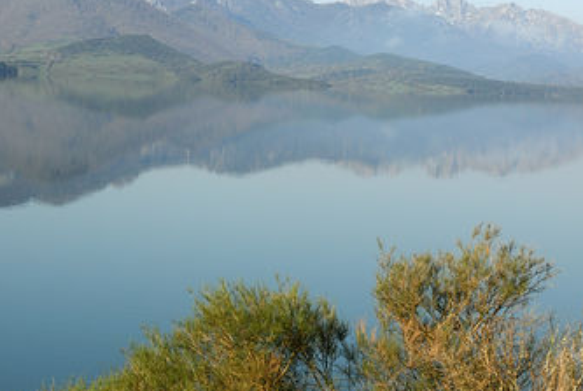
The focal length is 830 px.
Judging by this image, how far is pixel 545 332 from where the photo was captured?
98.7ft

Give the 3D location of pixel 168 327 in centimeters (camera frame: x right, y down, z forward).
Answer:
(-508, 545, 3403)

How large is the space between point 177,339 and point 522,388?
8.51m

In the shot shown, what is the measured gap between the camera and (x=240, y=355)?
18696 millimetres

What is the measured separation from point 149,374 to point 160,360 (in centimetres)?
64

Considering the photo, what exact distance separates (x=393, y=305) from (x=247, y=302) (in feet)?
13.3

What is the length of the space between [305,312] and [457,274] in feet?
13.7

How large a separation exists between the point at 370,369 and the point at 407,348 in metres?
1.02

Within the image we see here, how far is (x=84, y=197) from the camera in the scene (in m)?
70.7

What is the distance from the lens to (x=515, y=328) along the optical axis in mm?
21110

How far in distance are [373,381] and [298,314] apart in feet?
8.33

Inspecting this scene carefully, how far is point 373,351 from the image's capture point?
802 inches

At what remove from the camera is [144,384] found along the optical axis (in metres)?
18.1

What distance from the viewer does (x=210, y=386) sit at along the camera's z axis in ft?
59.9

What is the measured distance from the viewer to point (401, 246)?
168 ft

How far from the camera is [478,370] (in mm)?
18776

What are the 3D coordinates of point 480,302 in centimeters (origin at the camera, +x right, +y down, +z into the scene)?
(481, 274, 2165)

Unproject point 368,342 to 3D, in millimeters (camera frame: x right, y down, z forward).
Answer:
(1865, 3605, 20473)
